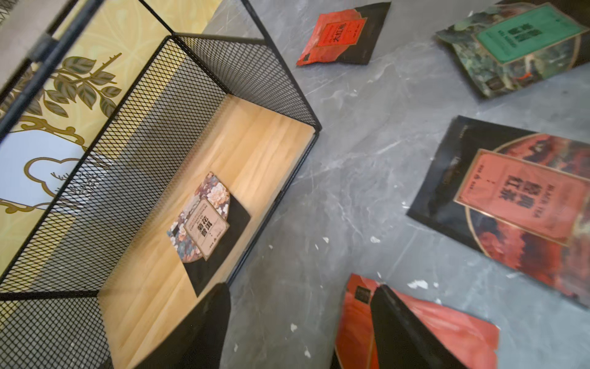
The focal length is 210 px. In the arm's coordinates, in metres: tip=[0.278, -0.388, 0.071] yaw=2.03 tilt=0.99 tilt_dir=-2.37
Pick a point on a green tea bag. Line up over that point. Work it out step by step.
Green tea bag: at (511, 48)
Spot straight below the gripper: (336, 291)
Gap right in the image ≈ 0.146 m
Gap up in the image ≈ 0.149 m
Image right, in the arm's axes = (cos(yaw), sin(yaw)) = (cos(2.03), sin(2.03)) = (-0.443, 0.896)
Image up, in the arm's axes = (-sin(yaw), cos(yaw)) = (-0.896, -0.443)
Move = gap right × image right + gap up × image up = 0.146 × (-0.443, 0.896) + 0.149 × (-0.896, -0.443) = (-0.198, 0.065) m
Target = tip + move = (0.278, -0.388) + (-0.198, 0.065) = (0.080, -0.323) m
Length of the move = √((-0.198)² + 0.065²) = 0.208 m
Lined up to begin with (within 0.02 m)? 0.208 ≥ 0.02, so no
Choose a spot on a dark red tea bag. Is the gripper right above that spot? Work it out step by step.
Dark red tea bag: at (517, 204)
Spot straight below the gripper: (336, 291)
Gap right in the image ≈ 0.114 m
Gap up in the image ≈ 0.043 m
Image right, in the arm's axes = (cos(yaw), sin(yaw)) = (cos(2.03), sin(2.03)) = (-0.443, 0.896)
Image up, in the arm's axes = (-sin(yaw), cos(yaw)) = (-0.896, -0.443)
Move = gap right × image right + gap up × image up = 0.114 × (-0.443, 0.896) + 0.043 × (-0.896, -0.443) = (-0.089, 0.083) m
Target = tip + move = (0.278, -0.388) + (-0.089, 0.083) = (0.189, -0.305) m
Length of the move = √((-0.089)² + 0.083²) = 0.122 m
Lined up (within 0.02 m)? 0.122 ≥ 0.02, so no
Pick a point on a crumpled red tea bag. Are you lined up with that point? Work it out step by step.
Crumpled red tea bag: at (447, 328)
Spot straight below the gripper: (336, 291)
Gap right in the image ≈ 0.063 m
Gap up in the image ≈ -0.017 m
Image right, in the arm's axes = (cos(yaw), sin(yaw)) = (cos(2.03), sin(2.03)) = (-0.443, 0.896)
Image up, in the arm's axes = (-sin(yaw), cos(yaw)) = (-0.896, -0.443)
Move = gap right × image right + gap up × image up = 0.063 × (-0.443, 0.896) + (-0.017) × (-0.896, -0.443) = (-0.013, 0.064) m
Target = tip + move = (0.278, -0.388) + (-0.013, 0.064) = (0.265, -0.324) m
Length of the move = √((-0.013)² + 0.064²) = 0.065 m
Lined up (within 0.02 m)? 0.065 ≥ 0.02, so no
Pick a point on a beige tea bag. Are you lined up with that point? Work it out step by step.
Beige tea bag: at (204, 221)
Spot straight below the gripper: (336, 291)
Gap right in the image ≈ -0.122 m
Gap up in the image ≈ 0.057 m
Image right, in the arm's axes = (cos(yaw), sin(yaw)) = (cos(2.03), sin(2.03)) = (-0.443, 0.896)
Image up, in the arm's axes = (-sin(yaw), cos(yaw)) = (-0.896, -0.443)
Move = gap right × image right + gap up × image up = -0.122 × (-0.443, 0.896) + 0.057 × (-0.896, -0.443) = (0.003, -0.135) m
Target = tip + move = (0.278, -0.388) + (0.003, -0.135) = (0.281, -0.523) m
Length of the move = √(0.003² + (-0.135)²) = 0.135 m
Lined up (within 0.02 m)? 0.135 ≥ 0.02, so no
